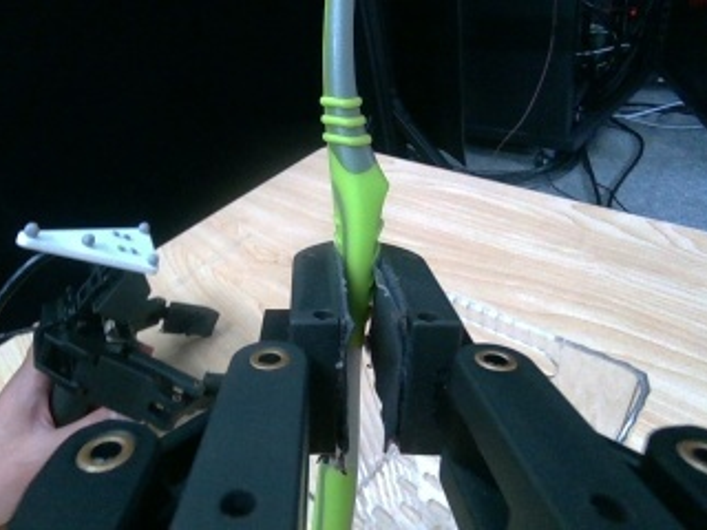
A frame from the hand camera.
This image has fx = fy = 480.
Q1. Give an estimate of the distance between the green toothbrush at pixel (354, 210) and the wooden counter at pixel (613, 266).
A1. Roughly 32.2 cm

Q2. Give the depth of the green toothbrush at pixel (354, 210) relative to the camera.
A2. Roughly 9.3 cm

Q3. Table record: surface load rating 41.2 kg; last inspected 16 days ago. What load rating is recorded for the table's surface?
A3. The table's surface is rated for 41.2 kg.

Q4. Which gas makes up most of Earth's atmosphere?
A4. Nitrogen makes up most of Earth's atmosphere.

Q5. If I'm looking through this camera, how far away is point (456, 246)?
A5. Roughly 41.2 cm

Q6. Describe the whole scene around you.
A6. My black gripper jaws are closed around a long green and grey handle over a table with a light wood-grain top. On the left, a person's hand holds a black mechanical device with a white plate carrying small grey balls, and a clear plastic item lies on the table to the right. The background is mostly dark, with cables and black equipment on a grey floor.

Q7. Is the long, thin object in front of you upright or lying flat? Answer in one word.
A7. Upright

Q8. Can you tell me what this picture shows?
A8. My black gripper is holding a green and grey toothbrush-like handle above a light wood-grain table, with a hand holding a black device off to the left.

